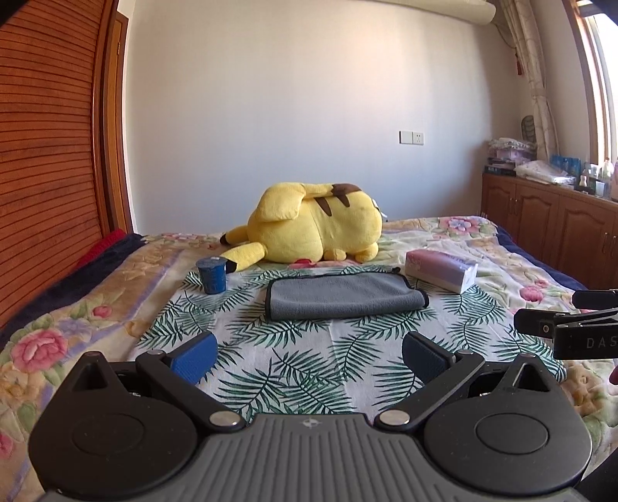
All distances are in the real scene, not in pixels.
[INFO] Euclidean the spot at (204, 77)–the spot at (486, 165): 2.0 m
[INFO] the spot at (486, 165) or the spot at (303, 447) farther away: the spot at (486, 165)
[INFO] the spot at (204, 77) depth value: 1.4 m
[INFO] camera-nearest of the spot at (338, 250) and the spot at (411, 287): the spot at (411, 287)
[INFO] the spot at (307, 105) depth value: 1.5 m
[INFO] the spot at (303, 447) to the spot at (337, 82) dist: 1.8 m
